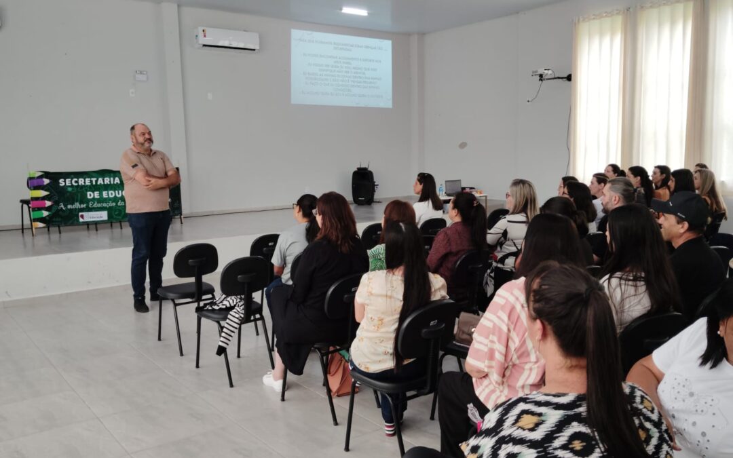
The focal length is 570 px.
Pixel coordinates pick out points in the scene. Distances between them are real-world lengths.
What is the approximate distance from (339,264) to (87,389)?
1.71 metres

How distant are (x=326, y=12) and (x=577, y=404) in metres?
9.34

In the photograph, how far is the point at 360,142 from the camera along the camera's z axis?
11188 millimetres

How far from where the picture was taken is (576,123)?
8.77 m

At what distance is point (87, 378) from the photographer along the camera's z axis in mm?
3469

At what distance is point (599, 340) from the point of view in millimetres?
1077

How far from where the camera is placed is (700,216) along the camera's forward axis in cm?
261

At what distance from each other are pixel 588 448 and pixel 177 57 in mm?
9161

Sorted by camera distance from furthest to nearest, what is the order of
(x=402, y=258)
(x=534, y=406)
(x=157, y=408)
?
(x=157, y=408) > (x=402, y=258) > (x=534, y=406)

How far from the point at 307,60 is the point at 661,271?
29.7ft

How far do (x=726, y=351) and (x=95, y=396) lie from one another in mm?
3080

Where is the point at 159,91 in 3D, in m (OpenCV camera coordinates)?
(-3.29, -2.18, 9.02)

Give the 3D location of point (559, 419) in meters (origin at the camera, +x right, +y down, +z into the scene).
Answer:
(0.37, 0.36, 1.08)

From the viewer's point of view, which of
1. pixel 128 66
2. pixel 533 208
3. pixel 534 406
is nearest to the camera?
pixel 534 406

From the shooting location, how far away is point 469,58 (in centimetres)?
1070

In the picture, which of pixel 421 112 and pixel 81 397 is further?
pixel 421 112

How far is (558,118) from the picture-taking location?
920 cm

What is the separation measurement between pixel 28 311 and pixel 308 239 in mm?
3084

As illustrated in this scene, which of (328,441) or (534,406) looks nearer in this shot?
(534,406)

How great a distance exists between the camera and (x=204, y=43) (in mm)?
9086

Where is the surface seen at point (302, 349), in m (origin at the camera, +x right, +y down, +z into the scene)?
(-0.34, 0.64, 2.99)

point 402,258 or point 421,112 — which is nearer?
point 402,258

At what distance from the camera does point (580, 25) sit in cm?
857
